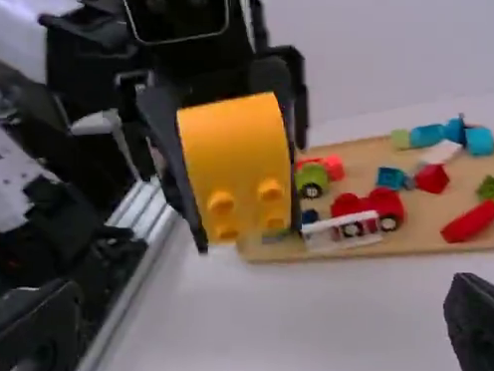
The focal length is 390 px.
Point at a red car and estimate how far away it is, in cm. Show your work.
Location: (382, 199)
Edge pixels: (331, 213), (403, 208)
Apparent size = √((403 − 331)² + (213 − 208)²) = 72 px
True size ≈ 9.4 cm
Depth = focal length × true size / apparent size = 390 × 9.4 / 72 = 50.9 cm
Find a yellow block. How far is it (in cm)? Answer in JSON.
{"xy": [234, 139], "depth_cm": 11.8}
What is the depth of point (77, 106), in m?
0.287
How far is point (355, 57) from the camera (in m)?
0.762
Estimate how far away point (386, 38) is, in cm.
73.1
